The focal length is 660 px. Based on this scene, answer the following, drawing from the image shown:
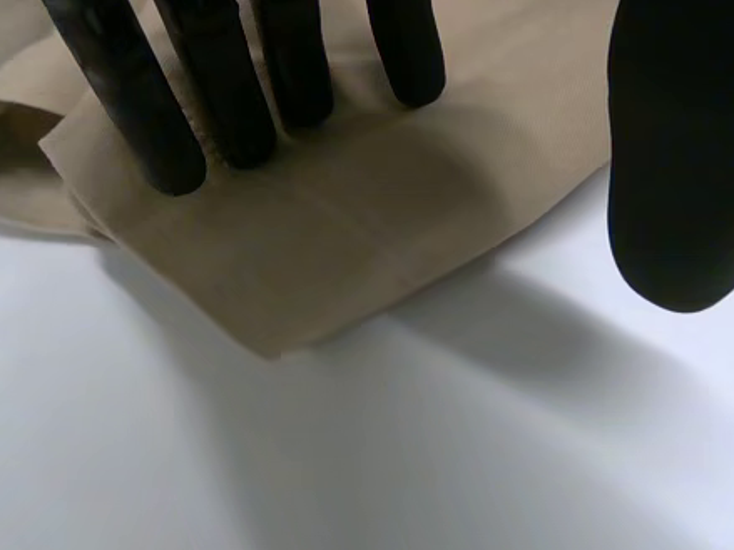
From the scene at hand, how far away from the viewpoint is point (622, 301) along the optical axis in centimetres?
16.3

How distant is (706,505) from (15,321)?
0.191m

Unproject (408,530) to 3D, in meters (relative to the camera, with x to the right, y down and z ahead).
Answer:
(0.009, 0.056, 0.145)

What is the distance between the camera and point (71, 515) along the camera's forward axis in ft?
0.531

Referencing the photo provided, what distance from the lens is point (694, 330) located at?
0.156 meters

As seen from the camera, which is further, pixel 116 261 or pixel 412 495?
pixel 116 261

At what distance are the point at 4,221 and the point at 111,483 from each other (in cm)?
10.3

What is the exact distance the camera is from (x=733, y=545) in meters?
0.131

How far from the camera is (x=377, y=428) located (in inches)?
6.20

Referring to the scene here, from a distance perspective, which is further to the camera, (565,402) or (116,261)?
(116,261)

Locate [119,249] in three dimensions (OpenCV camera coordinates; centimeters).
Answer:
(-7.7, -0.8, 20.7)

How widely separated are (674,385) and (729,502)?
0.027m

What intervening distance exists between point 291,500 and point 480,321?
2.47 inches

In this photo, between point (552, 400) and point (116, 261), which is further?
point (116, 261)

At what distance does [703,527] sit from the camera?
5.26 inches

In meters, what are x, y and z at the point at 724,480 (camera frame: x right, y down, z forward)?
(0.076, 0.044, 0.138)

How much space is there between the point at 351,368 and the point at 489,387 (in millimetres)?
34

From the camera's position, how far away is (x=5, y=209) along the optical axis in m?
0.215

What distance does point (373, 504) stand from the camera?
149 millimetres

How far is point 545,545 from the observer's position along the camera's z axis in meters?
0.138
